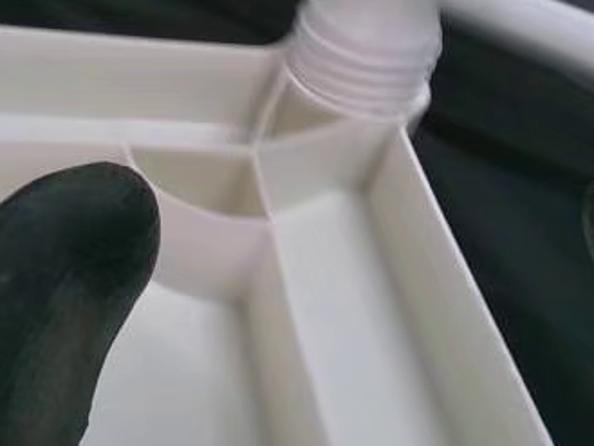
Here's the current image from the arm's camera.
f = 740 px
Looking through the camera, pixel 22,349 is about 6.7 centimetres away.
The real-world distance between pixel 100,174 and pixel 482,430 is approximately 16.1 centimetres.
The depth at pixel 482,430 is 21.7 centimetres.
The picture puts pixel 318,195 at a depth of 28.9 centimetres.
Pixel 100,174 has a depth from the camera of 9.2 centimetres.
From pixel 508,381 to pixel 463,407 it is 2.4 centimetres.
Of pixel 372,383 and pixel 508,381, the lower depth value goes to pixel 508,381.
